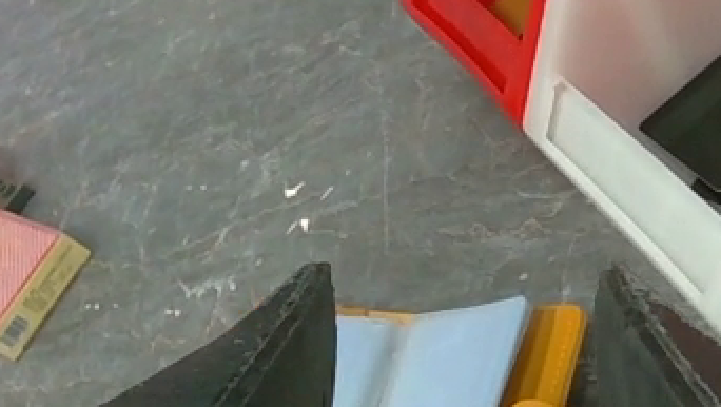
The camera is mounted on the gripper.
[INFO] point-to-point distance pixel (24, 298)–pixel (228, 209) (inches): 4.5
[INFO] pixel (426, 228) depth value (inches): 14.5
[INFO] range to pixel (3, 100) (inches): 27.2
[INFO] farther object (pixel (24, 298) | pixel (32, 104)): pixel (32, 104)
[INFO] range to pixel (228, 209) (inches): 17.9
[INFO] distance pixel (536, 3) to pixel (426, 228) (inches): 4.2
